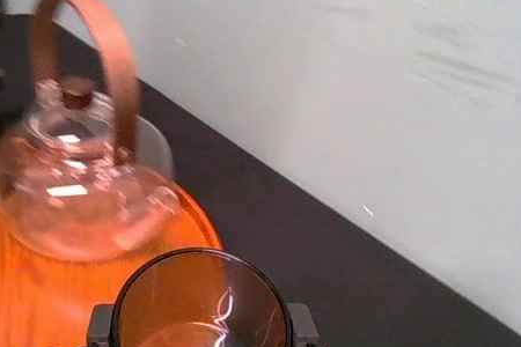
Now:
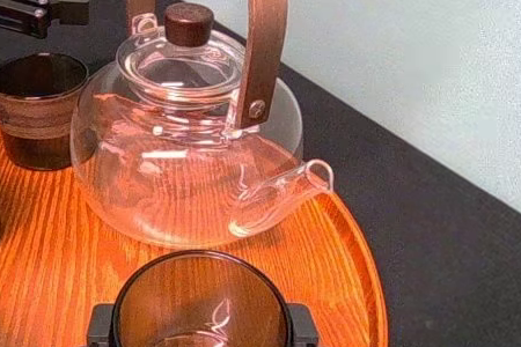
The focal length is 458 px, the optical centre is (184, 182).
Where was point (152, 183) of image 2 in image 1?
[58, 212]
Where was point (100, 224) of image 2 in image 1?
[19, 247]
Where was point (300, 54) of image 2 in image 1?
[192, 99]
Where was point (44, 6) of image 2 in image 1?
out of view
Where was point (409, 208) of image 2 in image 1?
[265, 220]
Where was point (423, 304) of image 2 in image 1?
hidden
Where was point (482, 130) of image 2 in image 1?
[318, 157]
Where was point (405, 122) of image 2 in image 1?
[270, 152]
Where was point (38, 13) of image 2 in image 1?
out of view
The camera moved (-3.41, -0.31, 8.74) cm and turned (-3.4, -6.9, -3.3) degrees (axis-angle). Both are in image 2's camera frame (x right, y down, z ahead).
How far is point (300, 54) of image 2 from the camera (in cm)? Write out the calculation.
Same point in image 1: (192, 99)
Lens distortion: small
With the camera's turn undone = (192, 99) rotated by (3.4, 6.9, 3.3) degrees = (254, 72)
Parallax in x = 254 − 300 = -46 px
Pixels from centre = 254 − 184 = 70 px
Depth = (focal length × move right − pixels from centre × move ahead) / parallax = (458 × (-3.41) − 70 × 8.74) / (-46) = (-1561.78 − 611.8) / (-46) = -2173.58 / (-46) = 47.3 cm
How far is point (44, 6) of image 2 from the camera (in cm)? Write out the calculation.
Same point in image 1: out of view, so can't triangulate
Depth by eye ≈ 26.6 cm
